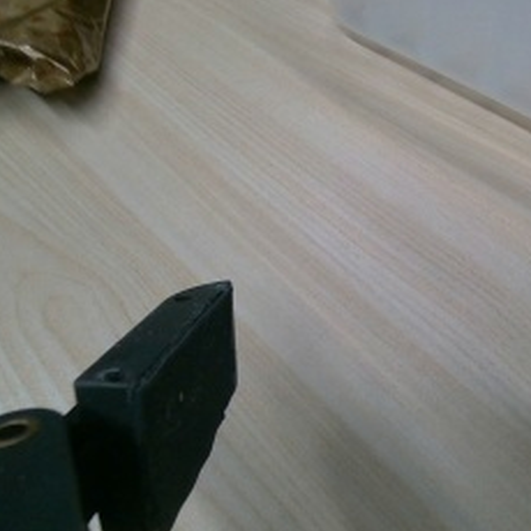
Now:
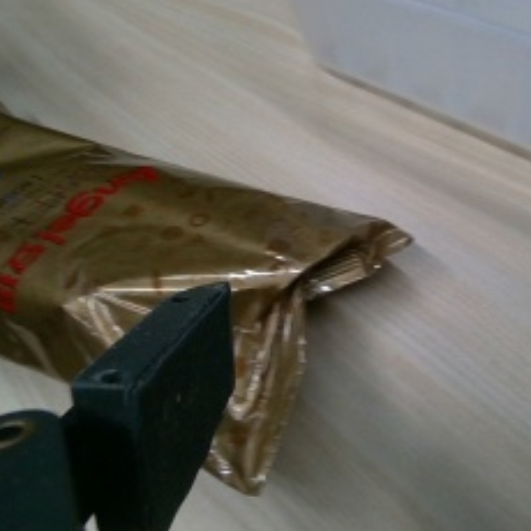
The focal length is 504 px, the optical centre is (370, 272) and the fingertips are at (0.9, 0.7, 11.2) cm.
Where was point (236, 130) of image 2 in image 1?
[246, 88]
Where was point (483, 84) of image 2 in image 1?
[526, 59]
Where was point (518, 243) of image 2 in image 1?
out of view
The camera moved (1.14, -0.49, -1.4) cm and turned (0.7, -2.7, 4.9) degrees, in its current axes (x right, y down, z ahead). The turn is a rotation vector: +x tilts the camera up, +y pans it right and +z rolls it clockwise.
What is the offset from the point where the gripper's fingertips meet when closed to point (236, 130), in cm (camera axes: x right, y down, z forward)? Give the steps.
Same point in image 1: (246, 88)
Lens distortion: small
Without the rotation = (246, 88) rotated by (-0.7, 2.7, -4.9) degrees = (257, 107)
Parallax in y = 107 - 130 = -23 px
Pixels from centre = 107 - 272 = -165 px
Depth = (focal length * move down - pixels from centre * move ahead) / parallax = (504 * (-0.49) - (-165) * (-1.4)) / (-23) = (-246.96 - 231) / (-23) = -477.96 / (-23) = 20.8 cm
Right of the camera = (x - centre x) * depth / focal length = (236 - 370) * 20.8 / 504 = -5.5 cm
Down from the camera = (y - centre y) * depth / focal length = (130 - 272) * 20.8 / 504 = -5.9 cm
From the fingertips = (right, down, depth) - fingertips = (-5.5, -5.9, 20.8) - (0.9, 0.7, 11.2) = (-6.4, -6.6, 9.6) cm
Between the fingers? no
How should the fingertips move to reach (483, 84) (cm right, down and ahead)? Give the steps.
Same point in image 1: (526, 59)
Lens distortion: small
Without the rotation = (526, 59) rotated by (-0.7, 2.7, -4.9) degrees = (533, 49)
Parallax in x = 533 - 483 = 50 px
Pixels from centre = 533 - 370 = 163 px
Depth = (focal length * move right - pixels from centre * move ahead) / parallax = (504 * 1.14 - 163 * (-1.4)) / 50 = (574.56 - (-228.2)) / 50 = 802.76 / 50 = 16.1 cm
Right of the camera = (x - centre x) * depth / focal length = (483 - 370) * 16.1 / 504 = 3.6 cm
Down from the camera = (y - centre y) * depth / focal length = (84 - 272) * 16.1 / 504 = -6.0 cm
From the fingertips = (right, down, depth) - fingertips = (3.6, -6.0, 16.1) - (0.9, 0.7, 11.2) = (2.7, -6.7, 4.9) cm
Between the fingers? no
